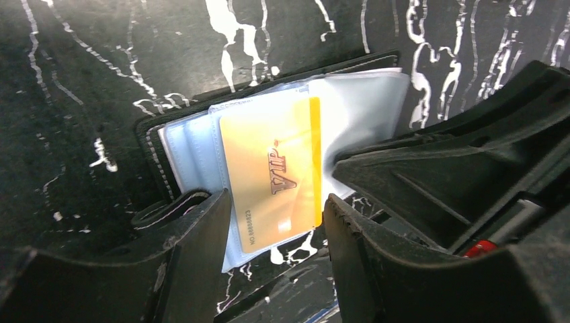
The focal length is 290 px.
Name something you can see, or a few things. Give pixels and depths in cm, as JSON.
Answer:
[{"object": "gold VIP card", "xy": [272, 175], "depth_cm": 15.8}]

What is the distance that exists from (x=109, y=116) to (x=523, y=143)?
182 mm

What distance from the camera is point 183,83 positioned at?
131 millimetres

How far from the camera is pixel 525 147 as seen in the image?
13.0cm

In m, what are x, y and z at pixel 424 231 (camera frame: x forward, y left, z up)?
(0.167, -0.084, -0.039)

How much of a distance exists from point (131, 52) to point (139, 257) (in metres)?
0.086

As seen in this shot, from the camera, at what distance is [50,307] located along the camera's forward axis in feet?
0.125

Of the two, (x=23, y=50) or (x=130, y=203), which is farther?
(x=130, y=203)

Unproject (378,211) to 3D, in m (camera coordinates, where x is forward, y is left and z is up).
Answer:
(0.259, -0.088, -0.042)

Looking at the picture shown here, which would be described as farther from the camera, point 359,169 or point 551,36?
point 551,36

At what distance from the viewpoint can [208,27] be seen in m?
0.128

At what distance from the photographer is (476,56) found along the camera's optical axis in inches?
9.90

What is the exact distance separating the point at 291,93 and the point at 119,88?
3.09 inches

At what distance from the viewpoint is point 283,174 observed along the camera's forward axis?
161 millimetres

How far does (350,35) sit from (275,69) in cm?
5.4

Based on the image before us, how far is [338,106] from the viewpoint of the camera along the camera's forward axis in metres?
0.171

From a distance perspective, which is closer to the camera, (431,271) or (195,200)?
(431,271)

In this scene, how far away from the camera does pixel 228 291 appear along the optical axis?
194mm
